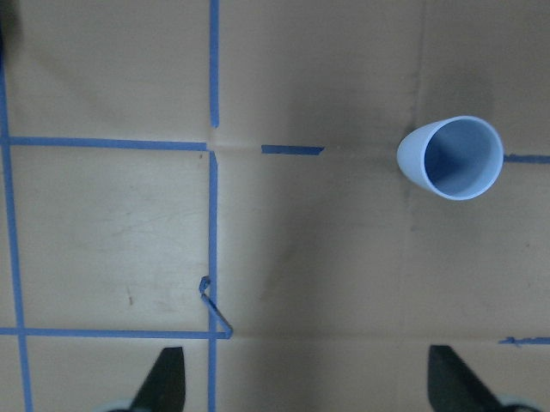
1. How far does the point at x=466, y=37 lie from the point of view of this shot? Report lengths in cm. Roughly is fine.
45 centimeters.
2. does the camera sit more than 20 centimeters from the point at x=58, y=151
Reply YES or NO.
YES.
3. Report the depth value at the point at x=317, y=63. Report lengths in cm. Roughly is fine.
45 centimeters.
4. I need the actual distance from the point at x=317, y=63 to the point at x=154, y=361, not the on-screen one. Report lengths in cm. Roughly is fine.
42 centimeters.
5. Need depth of the point at x=154, y=361 from the camera. Report lengths in cm. Roughly is fine.
51 centimeters.
6. Please tell me the depth of the point at x=278, y=226 as seen from the camera. Report lengths in cm. Roughly is fine.
48 centimeters.
7. What's the depth to the point at x=497, y=136? Report lengths in cm. Roughly is fine.
37 centimeters.
